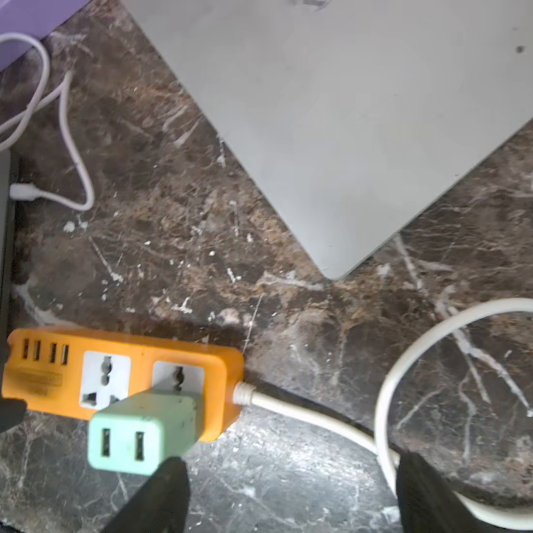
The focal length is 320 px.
Determine the physical width of the green charger. In millimetres, please.
55

Tell me which of the silver laptop @ (x=359, y=99) and the green charger is more distant from the lens.
silver laptop

Estimate how far the green charger @ (x=147, y=429) lies from the silver laptop @ (x=359, y=99) in the physical scene. In millimetres, please.
213

